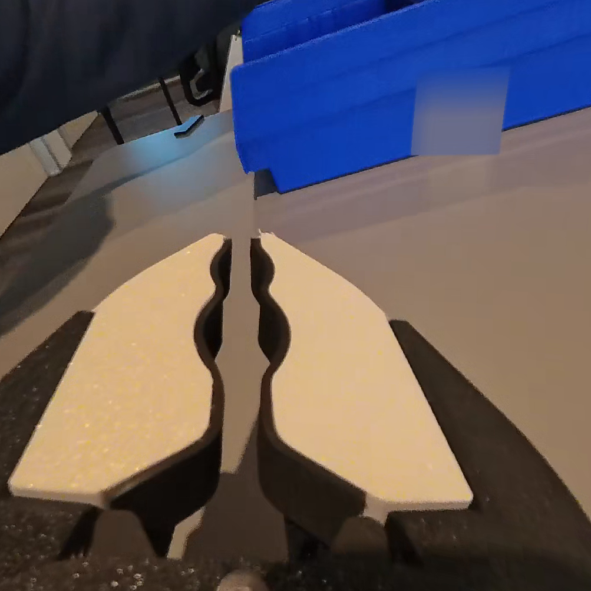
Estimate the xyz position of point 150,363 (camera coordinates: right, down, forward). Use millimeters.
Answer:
(-26, 12, 82)

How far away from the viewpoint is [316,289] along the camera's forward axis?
0.106 m

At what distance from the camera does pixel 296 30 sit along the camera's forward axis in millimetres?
460

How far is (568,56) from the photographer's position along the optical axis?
312 mm

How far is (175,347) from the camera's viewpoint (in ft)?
0.283

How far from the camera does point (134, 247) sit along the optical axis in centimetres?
36.9

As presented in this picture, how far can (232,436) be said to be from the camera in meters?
0.214

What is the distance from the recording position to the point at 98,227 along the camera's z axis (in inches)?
16.36

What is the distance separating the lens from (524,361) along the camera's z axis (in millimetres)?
210

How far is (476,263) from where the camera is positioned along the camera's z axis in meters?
0.258
